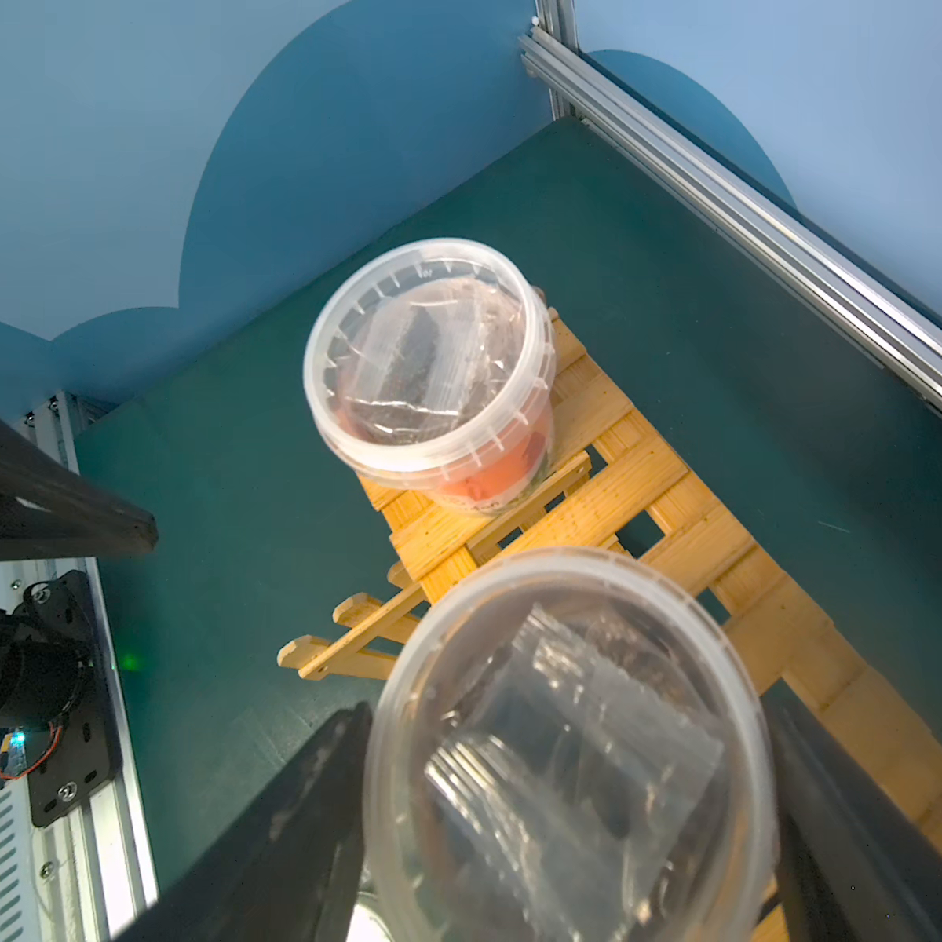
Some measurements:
### Which way is the red-labelled tub at (438,382) from the gripper, left or right?
left

### Compute the distance along the gripper's forward axis from the finger tips to the red-labelled tub at (438,382). (in inches) Leave out the unit.
2.8

### In the gripper's own coordinates, how far up or down is the red-labelled tub at (438,382) from its approach axis? (in inches) Leave out the unit. Use signs: + is down.
-1.5

